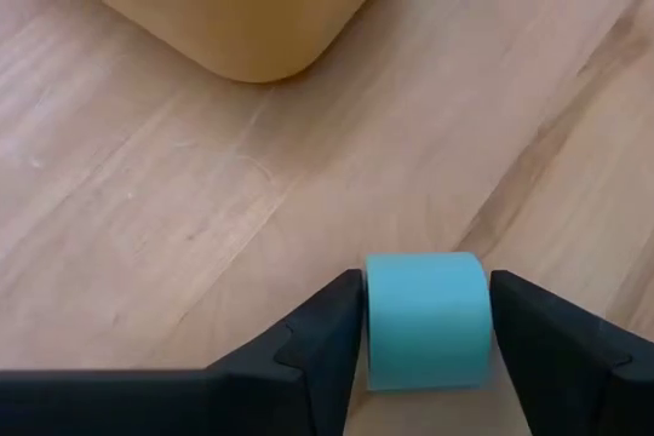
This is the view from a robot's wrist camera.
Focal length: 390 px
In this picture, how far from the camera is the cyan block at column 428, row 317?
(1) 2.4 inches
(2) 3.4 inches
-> (2) 3.4 inches
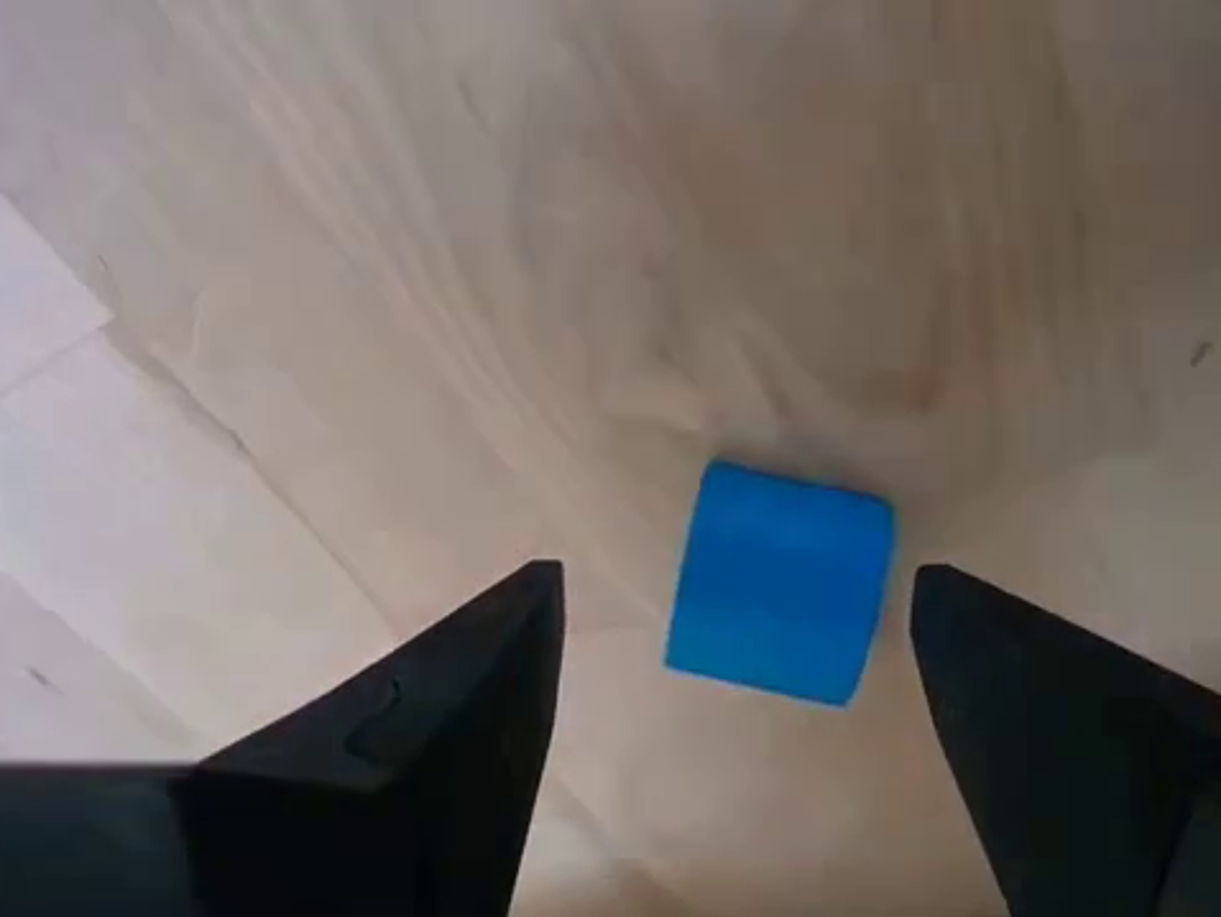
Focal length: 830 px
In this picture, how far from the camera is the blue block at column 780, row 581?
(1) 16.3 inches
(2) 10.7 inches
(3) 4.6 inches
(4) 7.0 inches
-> (3) 4.6 inches
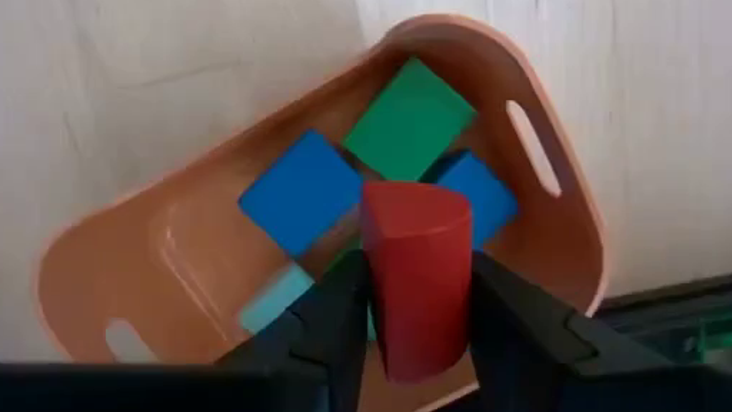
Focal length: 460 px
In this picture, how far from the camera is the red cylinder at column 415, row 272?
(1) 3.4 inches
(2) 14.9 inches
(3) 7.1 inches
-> (1) 3.4 inches
